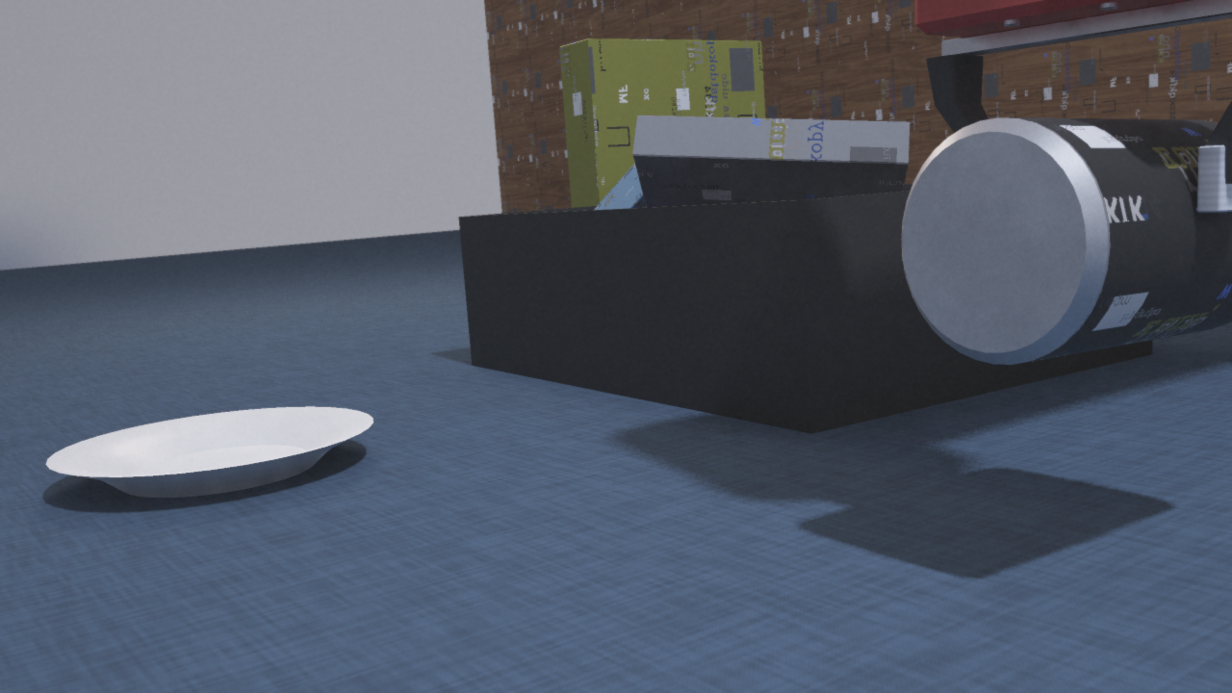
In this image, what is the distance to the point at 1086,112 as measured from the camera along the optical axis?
3108mm

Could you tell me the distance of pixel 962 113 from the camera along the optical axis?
403 millimetres

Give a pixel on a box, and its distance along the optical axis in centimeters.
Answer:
[766,159], 74.3 centimeters

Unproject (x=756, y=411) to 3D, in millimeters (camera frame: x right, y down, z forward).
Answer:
(77, 36, 626)

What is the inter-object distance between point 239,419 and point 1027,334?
1.568 feet

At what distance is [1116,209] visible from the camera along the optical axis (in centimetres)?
31.7

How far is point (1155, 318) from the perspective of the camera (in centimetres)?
34.7

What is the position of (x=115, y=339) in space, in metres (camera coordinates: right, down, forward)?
(-0.595, -0.009, 1.357)

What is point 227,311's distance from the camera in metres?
1.65

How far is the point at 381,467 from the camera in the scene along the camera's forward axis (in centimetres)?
58.6

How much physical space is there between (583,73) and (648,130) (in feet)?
1.03

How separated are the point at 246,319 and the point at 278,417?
2.908 feet

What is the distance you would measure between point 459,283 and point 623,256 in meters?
1.19

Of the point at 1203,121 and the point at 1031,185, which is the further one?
the point at 1203,121

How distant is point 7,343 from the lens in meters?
1.41

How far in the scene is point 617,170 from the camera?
42.03 inches

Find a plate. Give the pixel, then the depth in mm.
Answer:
[212, 450], 638 mm

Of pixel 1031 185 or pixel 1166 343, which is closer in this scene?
pixel 1031 185
